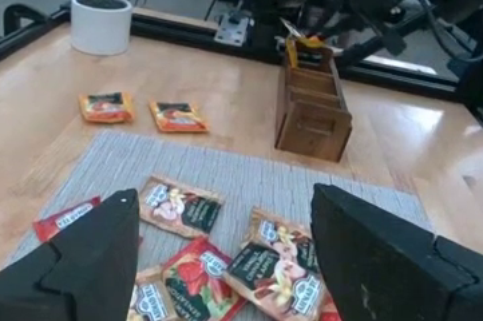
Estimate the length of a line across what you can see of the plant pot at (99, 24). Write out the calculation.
True size ≈ 9.1 cm
Edges: (71, 25), (130, 25)
Size in pixels = 130 - 71 = 59 px
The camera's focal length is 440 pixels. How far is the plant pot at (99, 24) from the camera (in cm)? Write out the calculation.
Depth = focal length * true size / size in pixels = 440 * 9.1 / 59 = 67.9 cm
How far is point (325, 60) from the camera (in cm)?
63.2
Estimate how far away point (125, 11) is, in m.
0.670
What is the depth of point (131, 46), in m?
0.730
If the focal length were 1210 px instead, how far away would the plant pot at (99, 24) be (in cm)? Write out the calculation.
Depth = focal length * true size / size in pixels = 1210 * 9.1 / 59 = 186.6 cm
